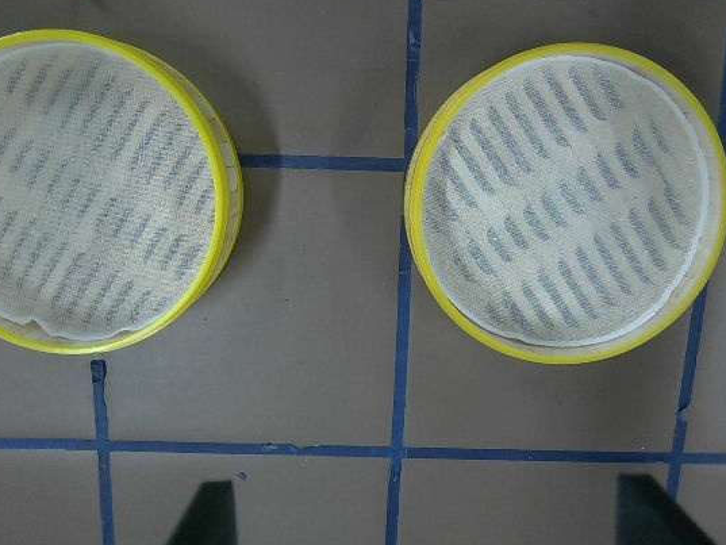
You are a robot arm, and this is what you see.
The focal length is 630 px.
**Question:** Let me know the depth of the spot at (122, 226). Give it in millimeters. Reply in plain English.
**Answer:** From the viewpoint of this photo, the spot at (122, 226) is 462 millimeters away.

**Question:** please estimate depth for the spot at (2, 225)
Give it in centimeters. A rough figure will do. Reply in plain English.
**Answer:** In camera coordinates, the spot at (2, 225) has a depth of 46 centimeters.

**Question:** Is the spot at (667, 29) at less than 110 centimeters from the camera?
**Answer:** yes

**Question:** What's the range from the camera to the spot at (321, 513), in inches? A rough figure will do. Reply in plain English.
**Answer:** Along the camera's viewing axis, the spot at (321, 513) is 21 inches out.

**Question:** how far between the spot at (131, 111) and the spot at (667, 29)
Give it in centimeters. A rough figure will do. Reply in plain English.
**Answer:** Straight-line distance, the spot at (131, 111) to the spot at (667, 29): 39 centimeters.

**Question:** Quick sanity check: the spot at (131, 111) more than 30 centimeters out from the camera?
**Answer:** yes

